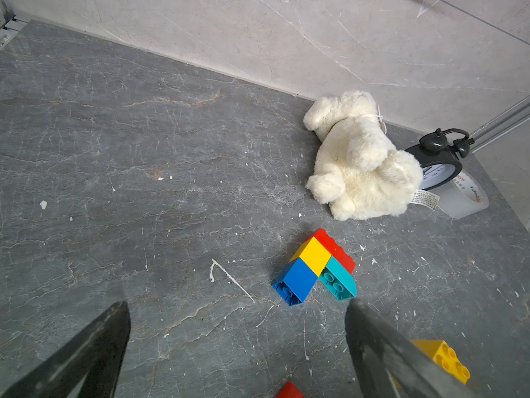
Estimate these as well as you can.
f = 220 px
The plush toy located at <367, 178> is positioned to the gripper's right.
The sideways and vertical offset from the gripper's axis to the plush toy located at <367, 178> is 0.196 meters to the right and 0.049 meters down.
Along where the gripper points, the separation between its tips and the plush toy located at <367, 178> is 0.244 meters.
